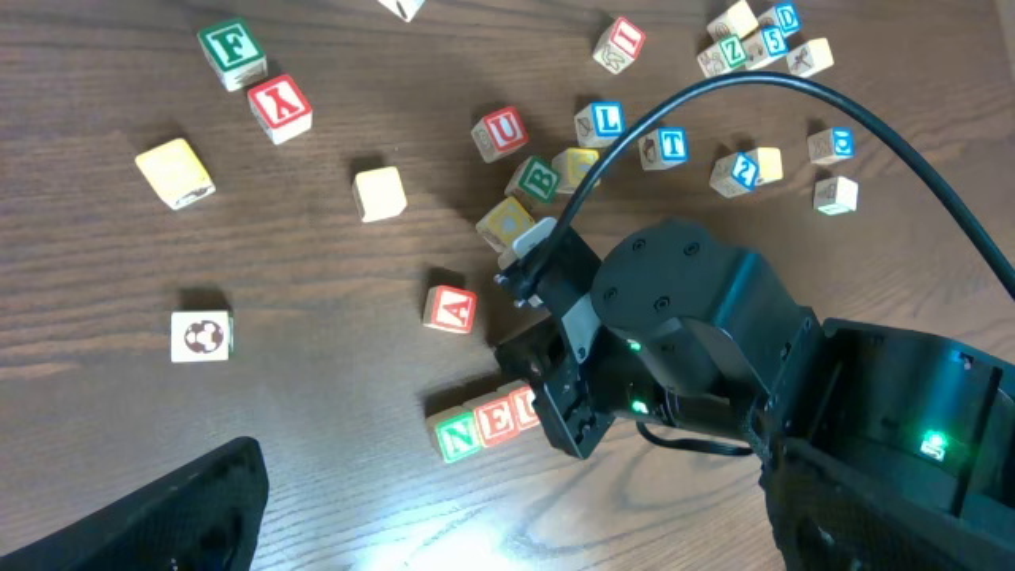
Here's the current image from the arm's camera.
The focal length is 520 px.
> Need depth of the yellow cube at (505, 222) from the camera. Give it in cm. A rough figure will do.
40
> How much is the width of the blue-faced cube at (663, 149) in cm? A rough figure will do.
4
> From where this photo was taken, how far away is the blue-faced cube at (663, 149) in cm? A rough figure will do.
46
